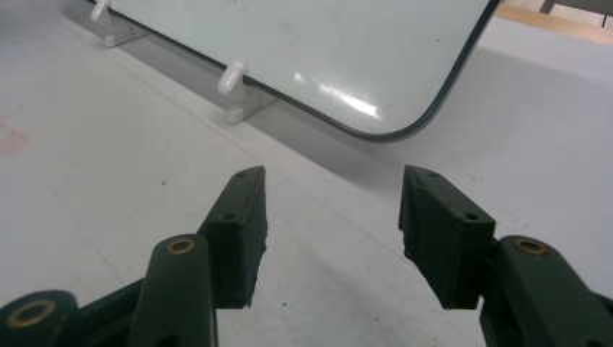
Question: how far away is the surface at (344,32) from the camera in this shot
Answer: 17.0 cm

Question: Calculate the distance from the surface at (341,29) to the surface at (172,292).
Answer: 15.9 cm

Question: Estimate the camera's range to the surface at (194,255).
Answer: 6.4 cm

Question: which one is more distant the surface at (386,276) or the surface at (341,29)
Answer: The surface at (341,29)

